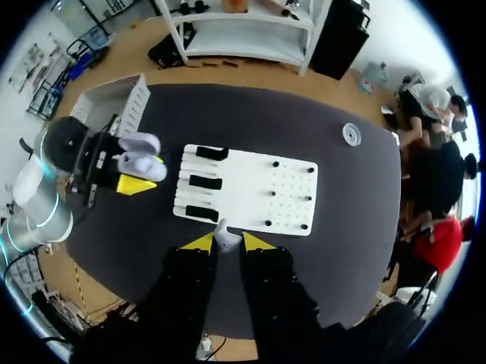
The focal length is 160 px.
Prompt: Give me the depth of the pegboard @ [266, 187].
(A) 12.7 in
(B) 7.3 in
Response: A

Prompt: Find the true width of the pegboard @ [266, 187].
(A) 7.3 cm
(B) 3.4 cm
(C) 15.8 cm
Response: C

